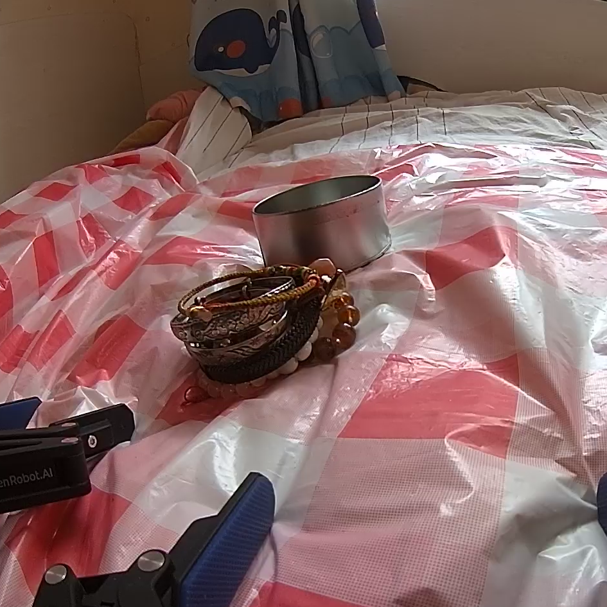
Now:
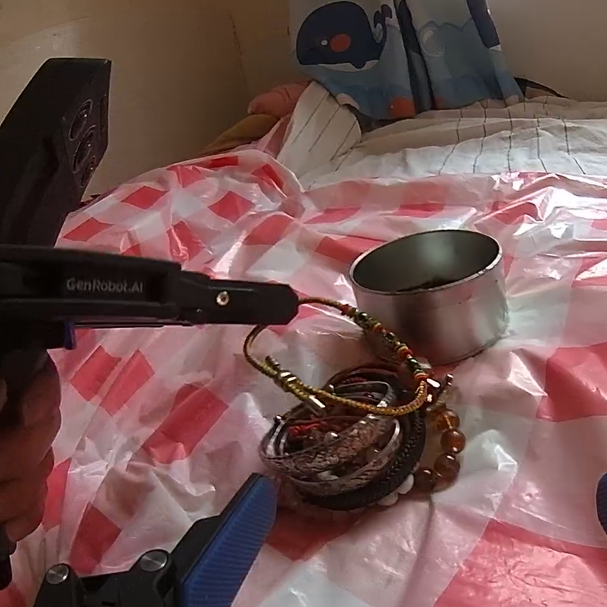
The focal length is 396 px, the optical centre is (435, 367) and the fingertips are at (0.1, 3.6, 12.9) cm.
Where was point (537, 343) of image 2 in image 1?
[418, 247]
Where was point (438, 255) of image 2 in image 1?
[327, 195]
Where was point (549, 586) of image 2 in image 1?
[453, 390]
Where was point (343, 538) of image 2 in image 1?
[255, 398]
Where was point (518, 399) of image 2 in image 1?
[403, 279]
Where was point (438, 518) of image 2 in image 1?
[342, 366]
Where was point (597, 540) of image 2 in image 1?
[491, 357]
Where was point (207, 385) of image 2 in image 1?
[126, 313]
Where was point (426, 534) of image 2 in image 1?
[333, 381]
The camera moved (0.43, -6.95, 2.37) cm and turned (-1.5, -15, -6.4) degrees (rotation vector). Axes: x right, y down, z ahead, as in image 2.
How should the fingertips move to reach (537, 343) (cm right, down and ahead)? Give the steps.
In image 1: (418, 247)
Lens distortion: small
Without the rotation = (418, 247) rotated by (1.5, 15, 6.4) degrees = (538, 237)
Disparity in y = 237 − 343 = -106 px
Pixels from centre = 237 − 367 = -130 px
Depth = (focal length × move down − pixels from centre × move ahead) ÷ disparity = (396 × (-6.95) − (-130) × 2.37) ÷ (-106) = (-2752.2 − (-308.1)) ÷ (-106) = -2444.1 ÷ (-106) = 23.1 cm
Right of the camera ≈ 6.1 cm
Down from the camera ≈ -1.5 cm
From the fingertips = (right, down, depth) − fingertips = (6.1, -1.5, 23.1) − (0.1, 3.6, 12.9) = (6.0, -5.1, 10.2) cm
Between the fingers? no
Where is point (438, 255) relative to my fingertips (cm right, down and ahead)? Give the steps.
In image 1: (327, 195)
Lens distortion: too large to triangulate
Depth ≈ 28.2 cm
Right of the camera ≈ 0.2 cm
Down from the camera ≈ -8.2 cm
From the fingertips = (right, down, depth) − fingertips = (0.2, -8.2, 28.2) − (0.1, 3.6, 12.9) = (0.1, -11.8, 15.3) cm
Between the fingers? no
